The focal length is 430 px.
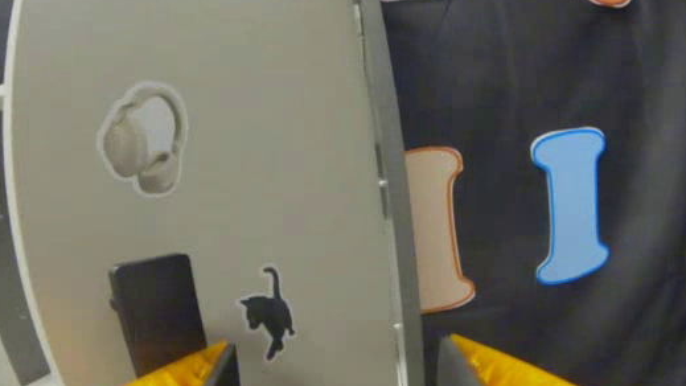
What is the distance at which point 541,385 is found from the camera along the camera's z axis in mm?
103

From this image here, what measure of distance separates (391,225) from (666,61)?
30.57 inches

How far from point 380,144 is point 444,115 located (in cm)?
39.9

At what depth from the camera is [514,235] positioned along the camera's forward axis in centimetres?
68.9

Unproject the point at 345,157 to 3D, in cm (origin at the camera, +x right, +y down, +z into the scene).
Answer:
(0.2, -2.7, 28.4)

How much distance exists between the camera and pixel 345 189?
0.28 meters

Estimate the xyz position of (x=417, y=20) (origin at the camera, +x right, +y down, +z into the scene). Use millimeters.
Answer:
(130, -333, 662)

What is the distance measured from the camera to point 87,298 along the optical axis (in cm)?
12.2

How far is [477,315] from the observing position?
70.2 centimetres

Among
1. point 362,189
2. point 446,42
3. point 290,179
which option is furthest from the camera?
point 446,42

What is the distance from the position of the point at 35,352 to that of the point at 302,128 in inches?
20.72

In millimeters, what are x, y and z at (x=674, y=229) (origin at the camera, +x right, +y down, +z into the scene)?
(672, 94, 663)

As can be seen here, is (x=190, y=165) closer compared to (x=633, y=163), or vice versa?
(x=190, y=165)

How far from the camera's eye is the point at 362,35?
0.31m

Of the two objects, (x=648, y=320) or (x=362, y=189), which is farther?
(x=648, y=320)

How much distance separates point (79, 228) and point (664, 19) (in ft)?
3.32

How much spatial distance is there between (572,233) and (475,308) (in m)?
0.23

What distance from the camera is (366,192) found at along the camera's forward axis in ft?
1.00

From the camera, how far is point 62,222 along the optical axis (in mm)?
117

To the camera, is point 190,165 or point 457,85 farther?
point 457,85

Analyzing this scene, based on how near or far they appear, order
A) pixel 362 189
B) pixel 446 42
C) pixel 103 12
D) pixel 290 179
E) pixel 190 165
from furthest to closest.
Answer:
pixel 446 42 > pixel 362 189 > pixel 290 179 > pixel 190 165 > pixel 103 12

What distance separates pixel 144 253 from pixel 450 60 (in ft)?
2.11

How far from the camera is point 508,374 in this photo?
113 millimetres
